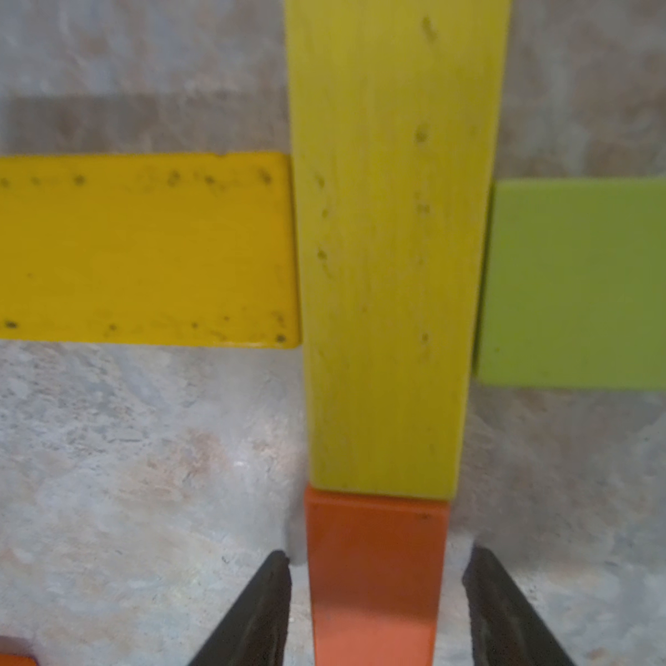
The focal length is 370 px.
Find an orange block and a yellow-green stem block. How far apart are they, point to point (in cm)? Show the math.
Orange block: at (376, 519), depth: about 7.2 cm
Yellow-green stem block: at (392, 260), depth: about 6.0 cm
Gap in the image plane: about 4.4 cm
Depth gap = 7.2 - 6.0 = 1.2 cm
Distance = sqrt(gap in the image plane^2 + depth gap^2) = sqrt(4.4^2 + 1.2^2) = 4.6 cm
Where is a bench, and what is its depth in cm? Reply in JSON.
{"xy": [92, 490], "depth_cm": 10.2}
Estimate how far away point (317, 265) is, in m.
0.061
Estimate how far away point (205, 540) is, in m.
0.104
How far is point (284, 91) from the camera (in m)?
0.066
